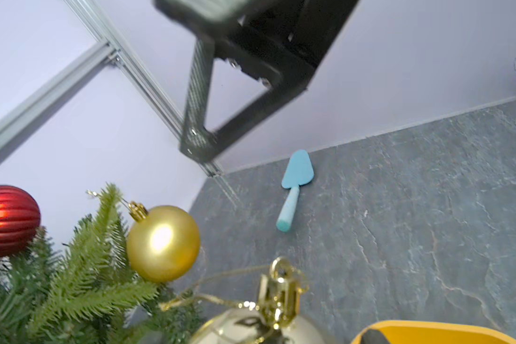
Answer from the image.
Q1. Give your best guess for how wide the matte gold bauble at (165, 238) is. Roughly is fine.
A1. 2 in.

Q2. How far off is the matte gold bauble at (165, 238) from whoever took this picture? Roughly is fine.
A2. 10 in.

